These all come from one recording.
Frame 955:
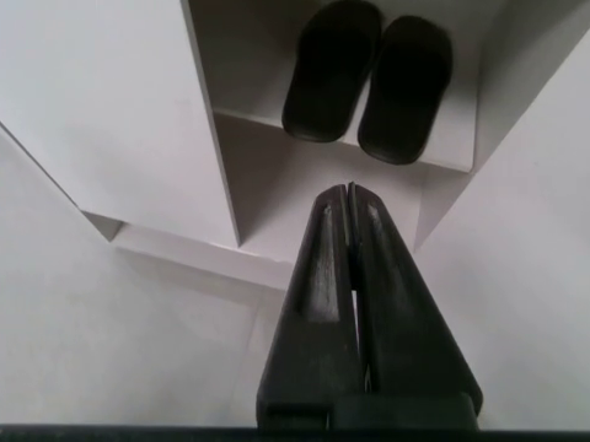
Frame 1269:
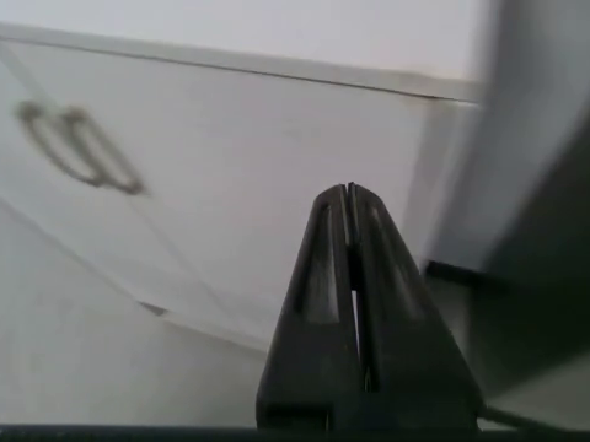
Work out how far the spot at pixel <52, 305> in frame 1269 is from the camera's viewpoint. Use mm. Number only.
1049

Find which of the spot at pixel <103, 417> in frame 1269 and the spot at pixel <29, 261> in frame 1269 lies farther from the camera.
spot at pixel <29, 261> in frame 1269

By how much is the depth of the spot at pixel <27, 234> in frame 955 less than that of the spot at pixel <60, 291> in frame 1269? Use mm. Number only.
270

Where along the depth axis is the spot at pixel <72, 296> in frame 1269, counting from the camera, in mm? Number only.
1051

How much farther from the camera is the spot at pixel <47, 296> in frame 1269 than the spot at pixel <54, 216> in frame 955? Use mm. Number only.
251

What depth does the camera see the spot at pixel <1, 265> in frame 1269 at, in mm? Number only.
1137

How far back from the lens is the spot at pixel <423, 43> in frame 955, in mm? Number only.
461

